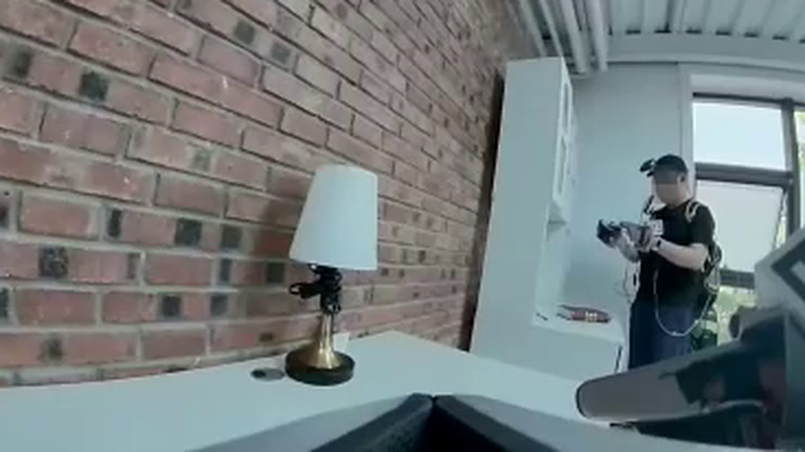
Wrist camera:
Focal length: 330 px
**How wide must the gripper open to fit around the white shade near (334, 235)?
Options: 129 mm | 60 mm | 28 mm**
129 mm

